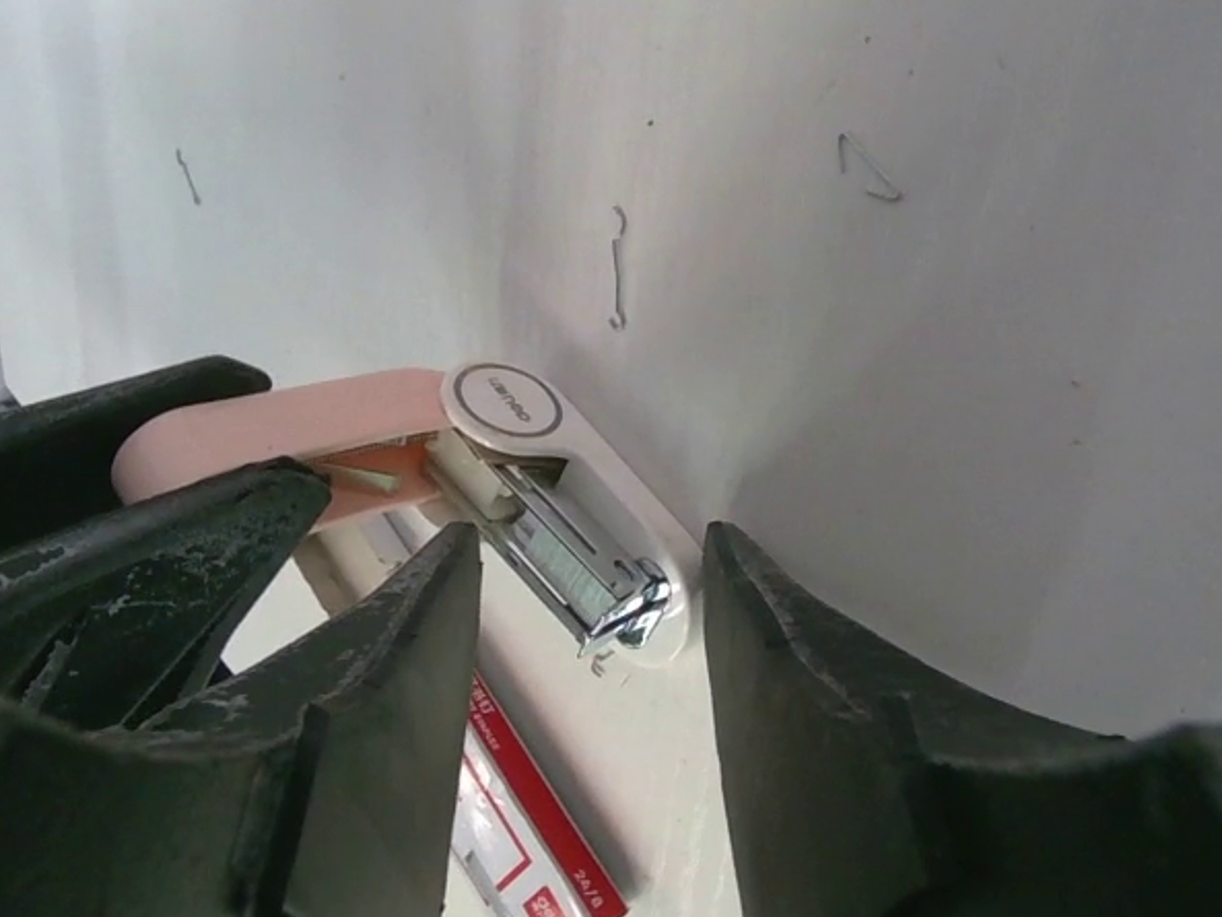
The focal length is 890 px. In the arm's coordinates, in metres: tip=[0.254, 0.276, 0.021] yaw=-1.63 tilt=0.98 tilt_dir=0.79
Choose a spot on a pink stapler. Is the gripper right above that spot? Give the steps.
Pink stapler: at (468, 437)
Spot straight below the gripper: (590, 539)
Error right in the picture ≈ -0.015 m
Error up in the picture ≈ 0.017 m
Picture right, in the arm's axes = (cos(yaw), sin(yaw)) = (cos(-1.63), sin(-1.63)) = (-0.059, -0.998)
Picture up, in the arm's axes = (-sin(yaw), cos(yaw)) = (0.998, -0.059)
Move = error right · picture right + error up · picture up = -0.015 · (-0.059, -0.998) + 0.017 · (0.998, -0.059) = (0.018, 0.014) m
Goal = tip + move = (0.254, 0.276) + (0.018, 0.014) = (0.272, 0.290) m
Distance to move = √(0.018² + 0.014²) = 0.023 m
Lined up (within 0.02 m)? 0.023 ≥ 0.02, so no
